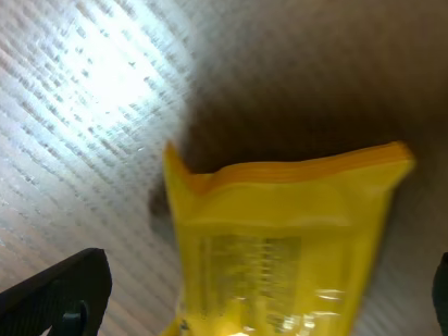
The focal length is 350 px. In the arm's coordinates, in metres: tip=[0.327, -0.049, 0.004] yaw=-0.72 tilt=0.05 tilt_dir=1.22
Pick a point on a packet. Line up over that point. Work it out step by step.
Packet: pixel (280, 221)
Going straight down, the gripper lands at: (265, 268)
Error right in the picture ~ 0.003 m
Error up in the picture ~ 0.022 m
Picture right, in the arm's axes = (cos(yaw), sin(yaw)) = (cos(-0.72), sin(-0.72)) = (0.752, -0.659)
Picture up, in the arm's axes = (-sin(yaw), cos(yaw)) = (0.659, 0.752)
Move = error right * picture right + error up * picture up = 0.003 * (0.752, -0.659) + 0.022 * (0.659, 0.752) = (0.017, 0.015) m
Target = tip + move = (0.327, -0.049) + (0.017, 0.015) = (0.344, -0.034) m
Distance to move = sqrt(0.017**2 + 0.015**2) = 0.023 m
Lined up before moving (within 0.02 m)? 0.023 >= 0.02, so no
